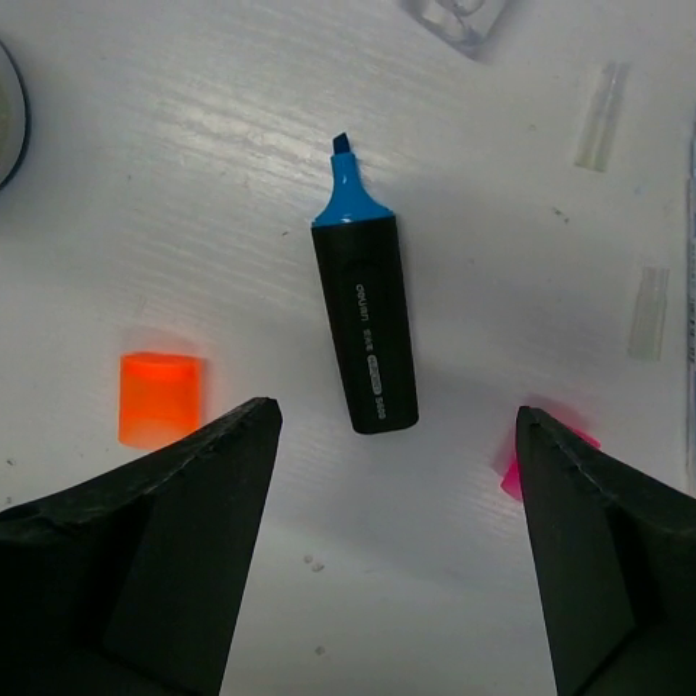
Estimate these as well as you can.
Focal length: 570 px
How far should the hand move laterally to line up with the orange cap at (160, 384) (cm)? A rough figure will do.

8 cm to the left.

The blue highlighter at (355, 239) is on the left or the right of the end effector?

Left, judging by the image.

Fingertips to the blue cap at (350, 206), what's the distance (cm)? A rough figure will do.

Approximately 7 cm.

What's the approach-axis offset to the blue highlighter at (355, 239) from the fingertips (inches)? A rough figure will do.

Around 2 in forward.

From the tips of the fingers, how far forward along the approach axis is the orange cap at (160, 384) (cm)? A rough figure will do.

Approx. 3 cm.

